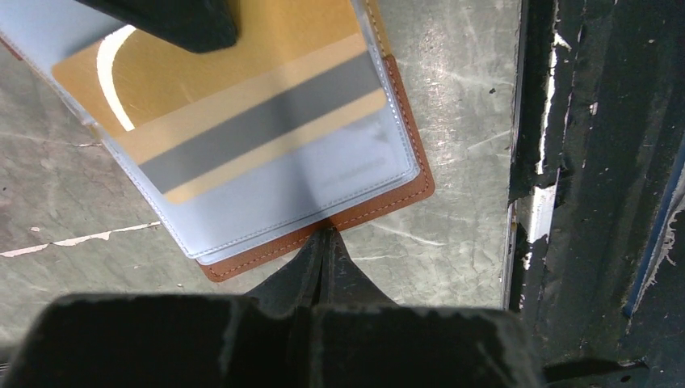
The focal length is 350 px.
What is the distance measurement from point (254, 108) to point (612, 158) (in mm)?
145

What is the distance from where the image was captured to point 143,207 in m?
0.14

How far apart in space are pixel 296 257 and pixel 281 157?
3.5 cm

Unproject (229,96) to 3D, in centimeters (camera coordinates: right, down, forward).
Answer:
(-3.5, -3.1, 10.9)

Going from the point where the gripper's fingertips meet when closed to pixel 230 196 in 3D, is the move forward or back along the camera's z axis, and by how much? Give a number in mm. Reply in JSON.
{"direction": "back", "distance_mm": 24}

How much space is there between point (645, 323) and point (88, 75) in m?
0.28

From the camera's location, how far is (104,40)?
3.77 inches

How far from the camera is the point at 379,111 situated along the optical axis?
4.64 inches

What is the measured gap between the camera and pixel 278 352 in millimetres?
49

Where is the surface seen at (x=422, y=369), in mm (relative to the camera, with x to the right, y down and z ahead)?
(7, 15, 30)

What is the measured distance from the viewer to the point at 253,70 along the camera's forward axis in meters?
0.11

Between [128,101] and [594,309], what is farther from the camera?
[594,309]

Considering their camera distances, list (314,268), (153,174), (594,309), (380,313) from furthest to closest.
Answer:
1. (594,309)
2. (153,174)
3. (314,268)
4. (380,313)

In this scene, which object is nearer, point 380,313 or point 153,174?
point 380,313

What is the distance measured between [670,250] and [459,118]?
0.13 m

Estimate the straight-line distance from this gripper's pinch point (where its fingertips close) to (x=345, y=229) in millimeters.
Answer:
8

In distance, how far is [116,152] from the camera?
113mm

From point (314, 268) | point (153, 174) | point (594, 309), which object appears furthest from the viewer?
point (594, 309)

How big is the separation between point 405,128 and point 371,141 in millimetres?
13

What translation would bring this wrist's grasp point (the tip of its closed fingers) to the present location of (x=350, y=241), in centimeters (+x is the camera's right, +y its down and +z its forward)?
(1.0, 0.3, 0.5)

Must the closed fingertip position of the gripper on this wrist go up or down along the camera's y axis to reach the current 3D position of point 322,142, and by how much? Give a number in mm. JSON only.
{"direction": "up", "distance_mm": 36}

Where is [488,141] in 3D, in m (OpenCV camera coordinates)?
(0.058, -0.022, 0.137)

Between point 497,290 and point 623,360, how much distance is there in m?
0.11

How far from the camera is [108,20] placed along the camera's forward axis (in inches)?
3.70

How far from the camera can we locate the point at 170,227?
130 mm

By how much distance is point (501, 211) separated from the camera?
6.08 inches

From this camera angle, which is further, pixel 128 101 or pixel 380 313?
pixel 128 101
